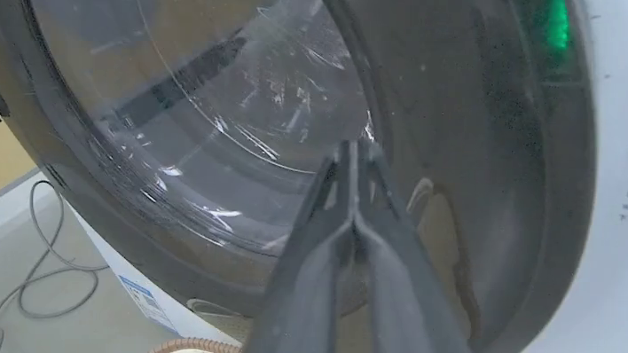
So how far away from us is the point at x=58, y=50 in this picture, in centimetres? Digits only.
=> 36.6
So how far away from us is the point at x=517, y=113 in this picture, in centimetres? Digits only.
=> 15.2
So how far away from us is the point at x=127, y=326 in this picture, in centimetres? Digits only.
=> 77.6
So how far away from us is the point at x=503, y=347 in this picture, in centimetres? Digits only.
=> 24.2
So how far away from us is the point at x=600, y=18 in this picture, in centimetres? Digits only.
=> 14.6
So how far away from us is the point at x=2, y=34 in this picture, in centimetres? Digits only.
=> 34.7
